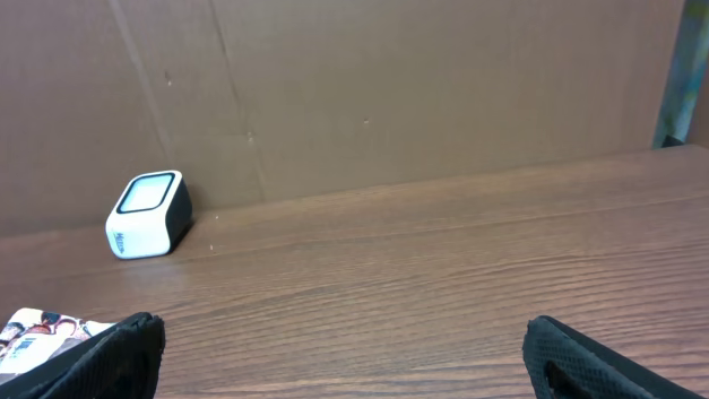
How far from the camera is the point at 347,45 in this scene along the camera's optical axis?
1.756 ft

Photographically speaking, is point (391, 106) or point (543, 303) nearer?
point (543, 303)

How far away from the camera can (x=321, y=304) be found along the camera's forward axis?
37.9 cm

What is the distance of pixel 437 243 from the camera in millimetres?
445

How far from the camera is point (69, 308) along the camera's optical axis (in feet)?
1.45

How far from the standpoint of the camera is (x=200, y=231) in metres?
0.58

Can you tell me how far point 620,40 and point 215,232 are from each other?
2.184ft

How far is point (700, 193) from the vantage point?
0.46 meters

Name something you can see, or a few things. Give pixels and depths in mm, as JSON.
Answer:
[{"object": "snack bag", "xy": [39, 337], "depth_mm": 335}, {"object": "scanner", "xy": [149, 215], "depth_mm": 507}]

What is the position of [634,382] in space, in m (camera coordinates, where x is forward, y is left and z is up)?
(0.063, -0.048, -0.032)

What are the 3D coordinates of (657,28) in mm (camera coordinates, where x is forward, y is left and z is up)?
(525, -435, 245)

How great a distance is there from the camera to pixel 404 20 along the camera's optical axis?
52.0 cm

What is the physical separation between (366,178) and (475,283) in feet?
0.99

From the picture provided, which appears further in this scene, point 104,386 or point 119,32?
point 119,32

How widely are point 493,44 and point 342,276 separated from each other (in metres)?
0.40

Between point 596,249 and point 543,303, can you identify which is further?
point 596,249

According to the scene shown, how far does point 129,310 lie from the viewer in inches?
16.54

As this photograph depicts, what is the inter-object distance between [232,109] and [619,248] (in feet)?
1.79
